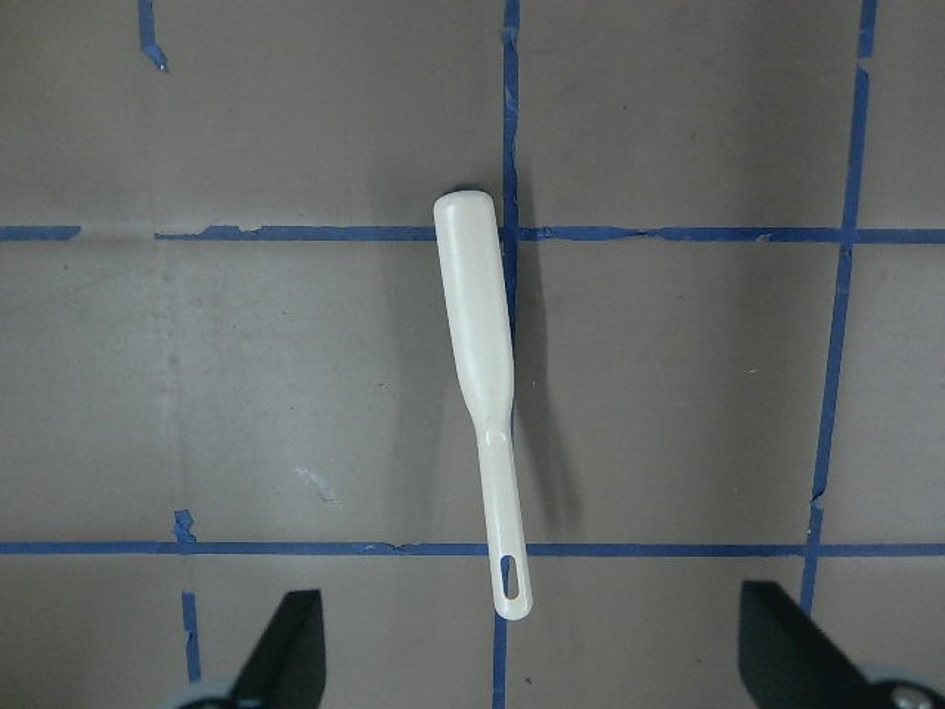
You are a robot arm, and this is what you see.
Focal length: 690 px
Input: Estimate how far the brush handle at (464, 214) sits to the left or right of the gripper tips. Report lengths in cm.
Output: Left 2.0 cm.
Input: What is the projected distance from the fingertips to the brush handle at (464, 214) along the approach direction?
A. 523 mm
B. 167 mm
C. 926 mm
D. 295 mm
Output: D. 295 mm
